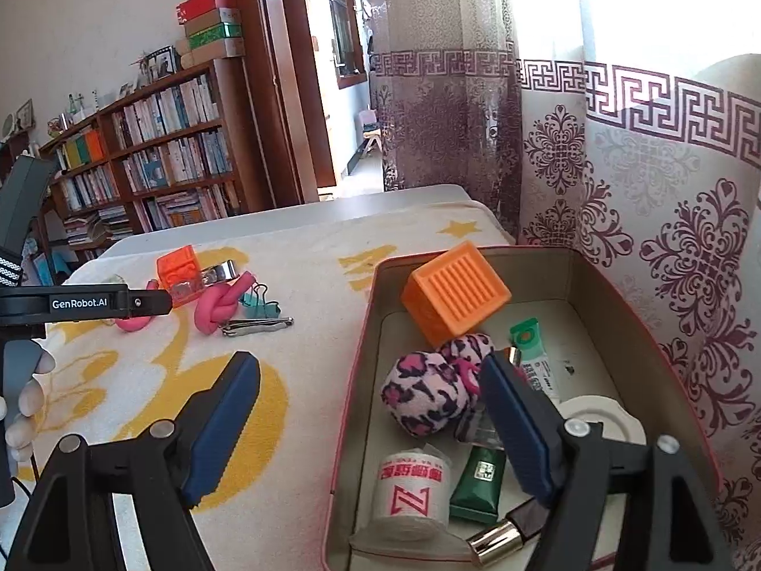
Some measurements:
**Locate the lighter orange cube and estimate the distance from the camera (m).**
x=454, y=299, 0.23 meters

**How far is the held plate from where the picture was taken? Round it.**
No held plate in this image

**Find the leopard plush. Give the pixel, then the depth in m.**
x=425, y=397, 0.18 meters

